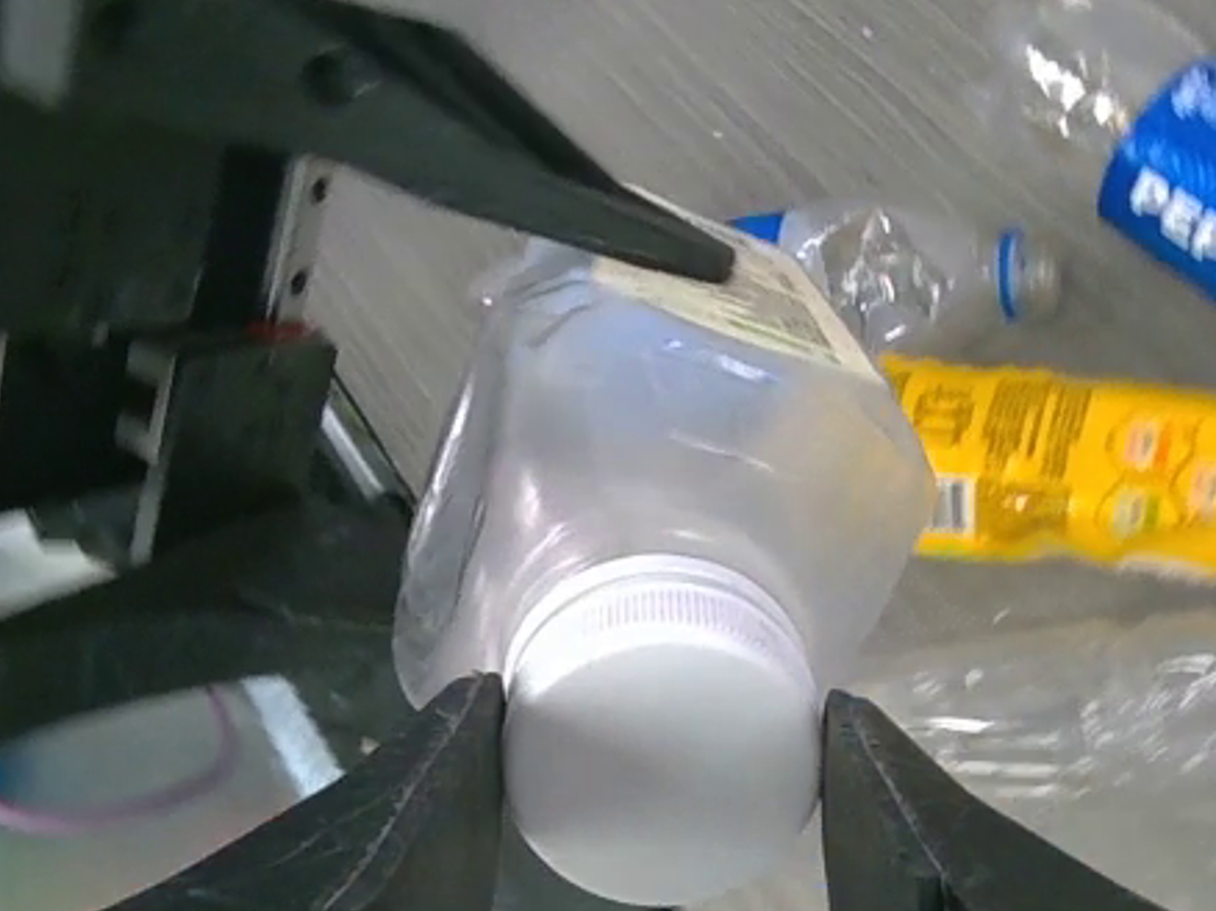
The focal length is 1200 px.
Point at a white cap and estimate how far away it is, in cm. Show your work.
Position in the image: (659, 751)
Opposite edges: (662, 556), (662, 904)
Size in pixels = 904 - 556 = 348 px
Real size ≈ 4.3 cm
Depth = focal length · real size / size in pixels = 1200 · 4.3 / 348 = 14.8 cm
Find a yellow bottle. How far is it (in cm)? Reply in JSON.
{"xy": [1142, 476], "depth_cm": 34.5}
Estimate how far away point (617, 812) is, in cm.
14.3
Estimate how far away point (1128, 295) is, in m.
0.413
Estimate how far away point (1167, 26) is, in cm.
37.1
